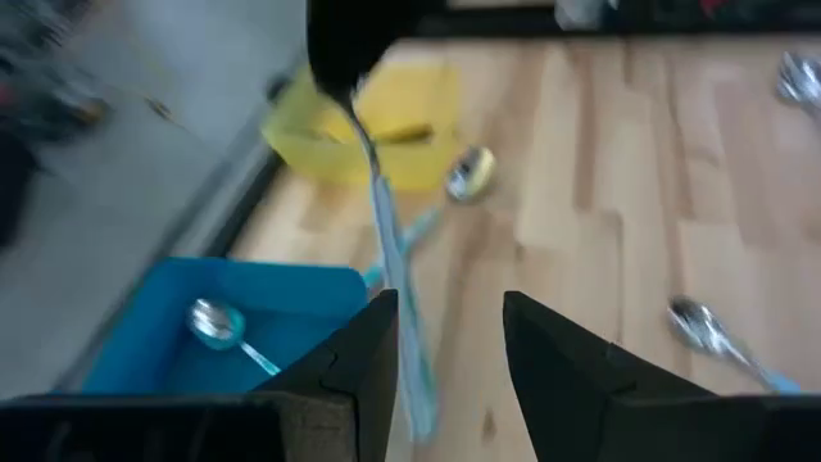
Which direction along each gripper axis, and how far, to get the fingertips on the yellow bin at 406,102? Answer in a sentence. You'd move 21 millimeters to the left, 36 millimeters up and 405 millimeters forward.
How far forward until the jaws are level with the blue bin at 298,302? Answer in a sentence. I'd say 212 millimeters.
Relative to the gripper, how far over to the left or right is the blue bin at 298,302? Tell me briefly. Looks like 109 millimeters to the left.
